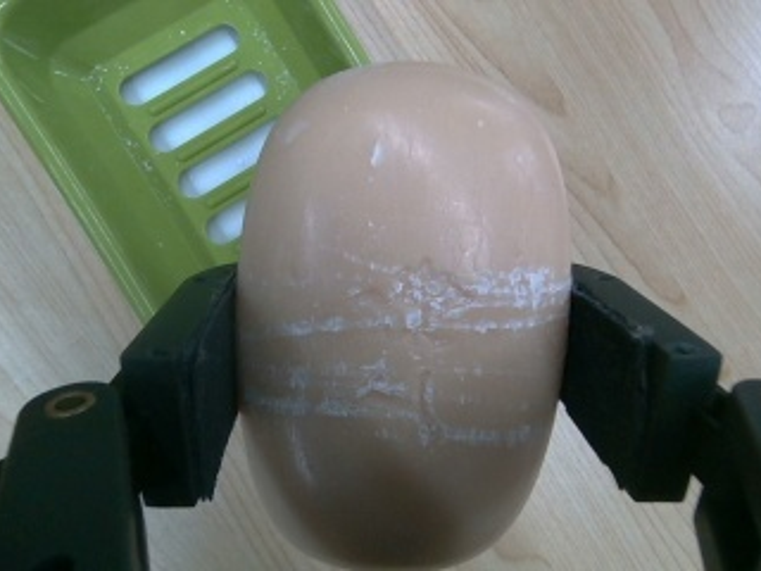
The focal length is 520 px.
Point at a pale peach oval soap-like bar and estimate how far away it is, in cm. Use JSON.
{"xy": [405, 262], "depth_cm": 7.7}
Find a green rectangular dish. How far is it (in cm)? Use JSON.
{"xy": [146, 86], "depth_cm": 16.5}
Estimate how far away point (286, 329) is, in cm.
8.1
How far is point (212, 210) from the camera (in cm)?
16.7
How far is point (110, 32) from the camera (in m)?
0.159
